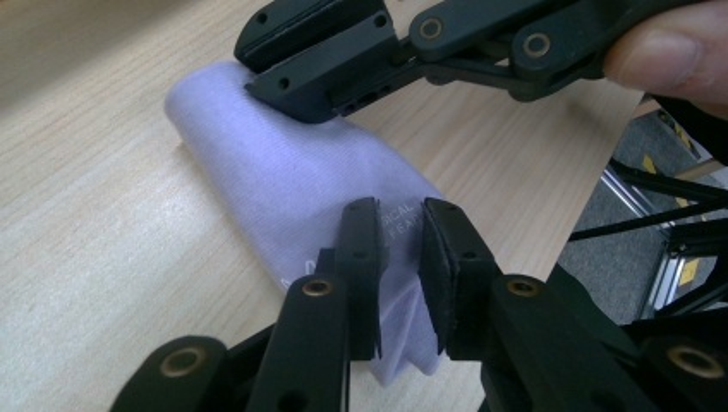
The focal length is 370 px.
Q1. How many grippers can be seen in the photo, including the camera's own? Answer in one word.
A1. Two

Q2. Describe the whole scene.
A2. A folded lilac fabric item with faint pale lettering lies on a light wood-grain table. Two black grippers reach towards it, one from the bottom of the view and one from the top, with part of a person's hand at the upper right. Beyond the table's edge there is a grey floor with dark and metallic equipment.

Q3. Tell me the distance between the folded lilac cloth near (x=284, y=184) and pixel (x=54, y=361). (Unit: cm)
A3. 7.5 cm

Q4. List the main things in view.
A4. Black grippers, lilac fabric, wooden table, part of a hand, grey floor, dark equipment

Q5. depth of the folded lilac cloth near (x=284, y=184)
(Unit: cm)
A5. 8.9 cm

